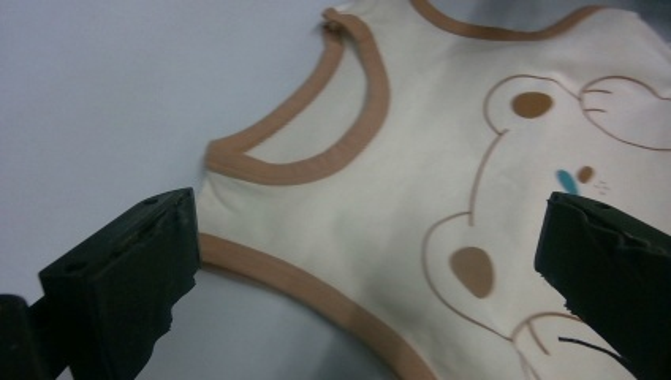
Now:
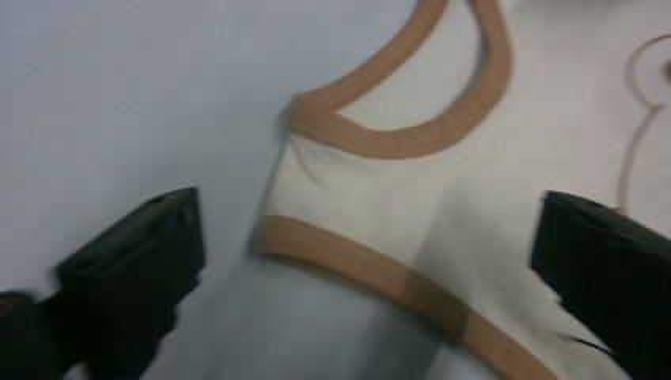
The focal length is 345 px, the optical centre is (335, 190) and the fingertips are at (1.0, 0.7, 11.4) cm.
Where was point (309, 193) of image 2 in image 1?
[220, 215]
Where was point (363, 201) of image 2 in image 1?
[262, 219]
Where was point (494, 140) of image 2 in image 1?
[371, 165]
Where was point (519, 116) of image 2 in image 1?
[392, 145]
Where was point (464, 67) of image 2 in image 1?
[352, 110]
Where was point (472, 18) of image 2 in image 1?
[362, 72]
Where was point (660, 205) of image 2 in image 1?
[501, 207]
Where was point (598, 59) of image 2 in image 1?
[462, 97]
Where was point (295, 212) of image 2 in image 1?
[208, 230]
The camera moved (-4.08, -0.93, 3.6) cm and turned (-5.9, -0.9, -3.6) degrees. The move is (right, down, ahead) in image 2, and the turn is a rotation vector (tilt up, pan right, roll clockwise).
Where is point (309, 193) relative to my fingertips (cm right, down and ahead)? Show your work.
In image 1: (220, 215)
Lens distortion: small
Without the rotation = (220, 215) rotated by (5.9, 0.9, 3.6) degrees = (226, 172)
Disparity in x = 226 - 309 = -83 px
Pixels from centre = 226 - 335 = -109 px
Depth = (focal length * move right - pixels from centre * move ahead) / disparity = (345 * (-4.08) - (-109) * 3.6) / (-83) = (-1407.6 - (-392.4)) / (-83) = -1015.2 / (-83) = 12.2 cm
Right of the camera = (x - centre x) * depth / focal length = (309 - 335) * 12.2 / 345 = -0.9 cm
Down from the camera = (y - centre y) * depth / focal length = (193 - 190) * 12.2 / 345 = 0.1 cm
Offset = (right, down, depth) - fingertips = (-0.9, 0.1, 12.2) - (1.0, 0.7, 11.4) = (-1.9, -0.6, 0.8) cm
Would closing now pinch that exact spot? maybe
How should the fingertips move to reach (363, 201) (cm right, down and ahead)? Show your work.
In image 1: (262, 219)
Lens distortion: small
Without the rotation = (262, 219) rotated by (5.9, 0.9, 3.6) degrees = (267, 179)
Disparity in x = 267 - 363 = -96 px
Pixels from centre = 267 - 335 = -68 px
Depth = (focal length * move right - pixels from centre * move ahead) / disparity = (345 * (-4.08) - (-68) * 3.6) / (-96) = (-1407.6 - (-244.8)) / (-96) = -1162.8 / (-96) = 12.1 cm
Right of the camera = (x - centre x) * depth / focal length = (363 - 335) * 12.1 / 345 = 1.0 cm
Down from the camera = (y - centre y) * depth / focal length = (201 - 190) * 12.1 / 345 = 0.4 cm
Offset = (right, down, depth) - fingertips = (1.0, 0.4, 12.1) - (1.0, 0.7, 11.4) = (0.0, -0.3, 0.7) cm
Would closing now pinch that exact spot? maybe
